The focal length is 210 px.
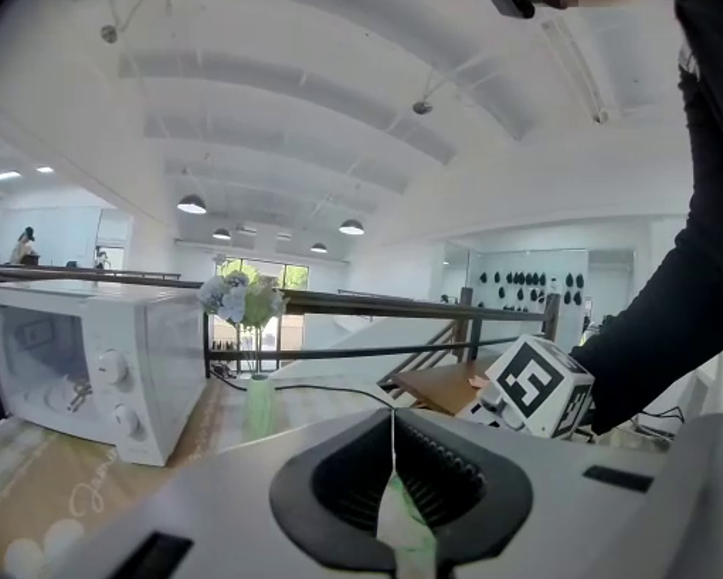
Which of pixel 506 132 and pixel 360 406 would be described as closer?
pixel 360 406

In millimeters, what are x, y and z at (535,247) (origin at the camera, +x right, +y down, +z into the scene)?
(3421, -910, 3454)

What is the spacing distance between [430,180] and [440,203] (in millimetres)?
612

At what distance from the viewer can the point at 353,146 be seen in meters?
3.47

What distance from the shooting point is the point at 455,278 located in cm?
484.3

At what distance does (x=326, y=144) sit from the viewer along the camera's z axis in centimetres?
345.4

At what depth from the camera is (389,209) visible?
198.28 inches

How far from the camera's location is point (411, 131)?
2.90 m

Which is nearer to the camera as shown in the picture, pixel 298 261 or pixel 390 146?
pixel 390 146

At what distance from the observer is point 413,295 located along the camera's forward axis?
442.2 cm

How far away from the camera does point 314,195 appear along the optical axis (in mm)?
4929

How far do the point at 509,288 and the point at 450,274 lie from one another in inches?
58.17

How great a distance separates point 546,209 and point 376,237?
3.92 meters

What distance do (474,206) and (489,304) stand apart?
2.38 metres

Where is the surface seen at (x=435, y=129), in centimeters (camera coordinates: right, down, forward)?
(106.1, -248.2, 278.7)

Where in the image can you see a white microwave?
(82,375)

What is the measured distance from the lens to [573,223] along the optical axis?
1.81 metres

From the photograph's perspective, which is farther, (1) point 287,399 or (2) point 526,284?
(2) point 526,284
